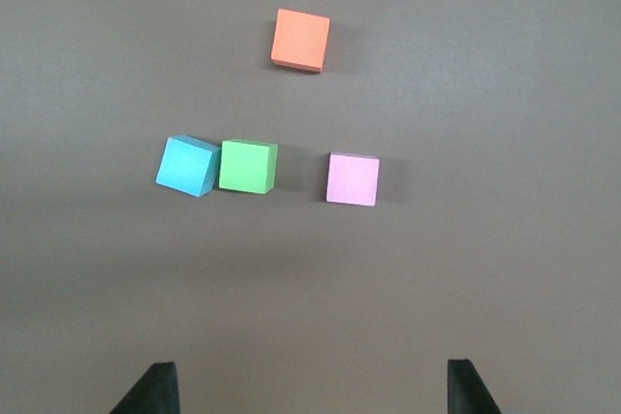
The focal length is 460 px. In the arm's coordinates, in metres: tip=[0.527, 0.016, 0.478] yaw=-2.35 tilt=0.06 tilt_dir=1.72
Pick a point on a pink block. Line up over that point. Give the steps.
Pink block: at (353, 173)
Going straight down, the gripper lands at: (343, 193)
Gap right in the image: about 0.013 m
Gap up in the image: about 0.025 m
Image right, in the arm's axes = (cos(yaw), sin(yaw)) = (cos(-2.35), sin(-2.35)) = (-0.703, -0.711)
Image up, in the arm's axes = (-sin(yaw), cos(yaw)) = (0.711, -0.703)
Move = gap right * image right + gap up * image up = 0.013 * (-0.703, -0.711) + 0.025 * (0.711, -0.703) = (0.009, -0.027) m
Target = tip + move = (0.527, 0.016) + (0.009, -0.027) = (0.536, -0.011) m
Distance to move = sqrt(0.009^2 + (-0.027)^2) = 0.028 m
Lined up to begin with (within 0.02 m)? 0.028 >= 0.02, so no
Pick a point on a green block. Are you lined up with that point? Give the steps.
Green block: at (248, 161)
Going straight down, the gripper lands at: (343, 193)
Gap right in the image: about -0.119 m
Gap up in the image: about 0.041 m
Image right, in the arm's axes = (cos(yaw), sin(yaw)) = (cos(-2.35), sin(-2.35)) = (-0.703, -0.711)
Image up, in the arm's axes = (-sin(yaw), cos(yaw)) = (0.711, -0.703)
Move = gap right * image right + gap up * image up = -0.119 * (-0.703, -0.711) + 0.041 * (0.711, -0.703) = (0.113, 0.056) m
Target = tip + move = (0.527, 0.016) + (0.113, 0.056) = (0.640, 0.072) m
Distance to move = sqrt(0.113^2 + 0.056^2) = 0.126 m
Lined up (within 0.02 m)? 0.126 >= 0.02, so no
